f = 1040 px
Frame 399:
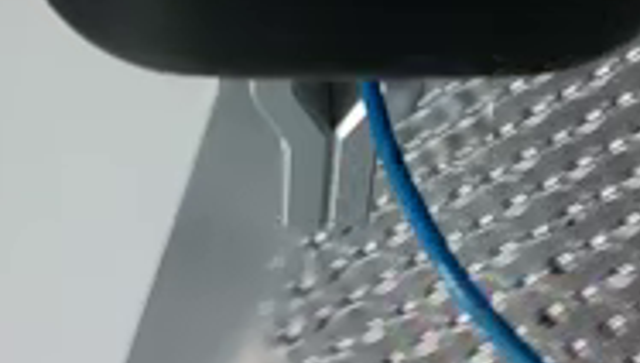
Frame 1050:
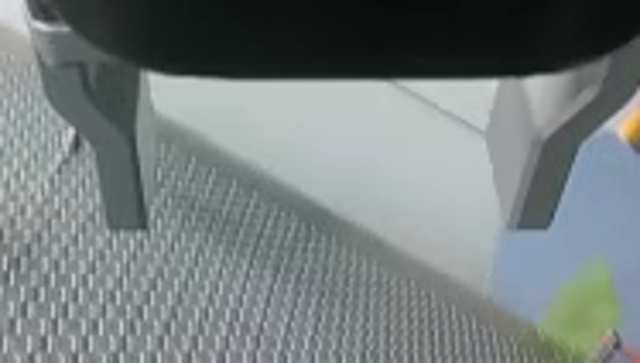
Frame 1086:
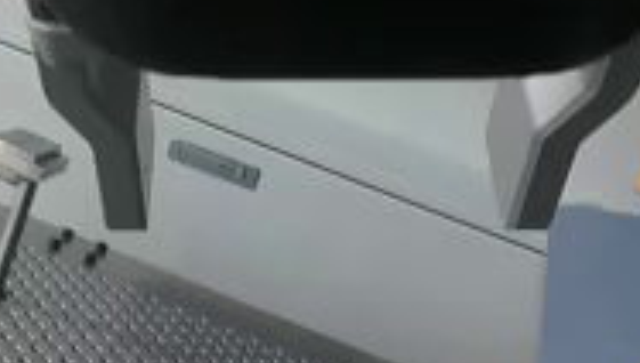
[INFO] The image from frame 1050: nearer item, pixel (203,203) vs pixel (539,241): pixel (203,203)
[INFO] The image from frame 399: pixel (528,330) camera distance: 37.6 centimeters
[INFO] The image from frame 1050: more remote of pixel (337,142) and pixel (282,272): pixel (337,142)
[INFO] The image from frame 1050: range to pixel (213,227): 81.0 centimeters
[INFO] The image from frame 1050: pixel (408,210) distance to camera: 143.4 centimeters
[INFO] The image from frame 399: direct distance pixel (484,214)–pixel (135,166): 15.0 centimeters
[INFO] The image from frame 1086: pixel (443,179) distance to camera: 139.4 centimeters
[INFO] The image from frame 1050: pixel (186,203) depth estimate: 81.9 centimeters
